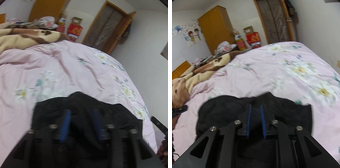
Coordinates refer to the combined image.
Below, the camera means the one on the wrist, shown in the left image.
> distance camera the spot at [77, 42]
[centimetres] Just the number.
239.9
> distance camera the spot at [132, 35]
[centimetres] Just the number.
162.6
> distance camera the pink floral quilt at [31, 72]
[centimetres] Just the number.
34.3
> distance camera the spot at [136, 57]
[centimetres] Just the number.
145.0
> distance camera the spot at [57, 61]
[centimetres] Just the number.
49.4
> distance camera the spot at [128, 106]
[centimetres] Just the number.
46.4
